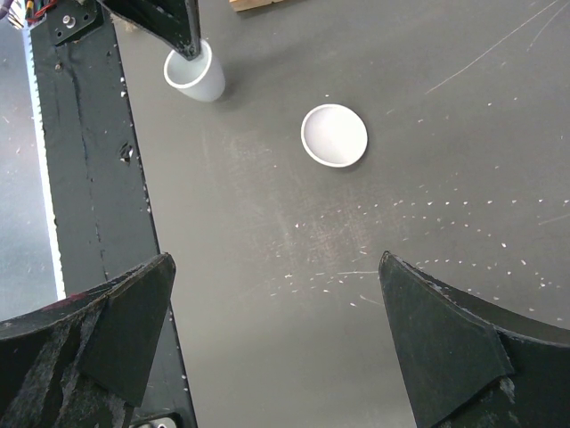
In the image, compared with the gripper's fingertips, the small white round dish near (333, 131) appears higher.
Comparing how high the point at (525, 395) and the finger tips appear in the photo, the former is lower.
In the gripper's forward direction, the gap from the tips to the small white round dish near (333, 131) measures 149 millimeters.
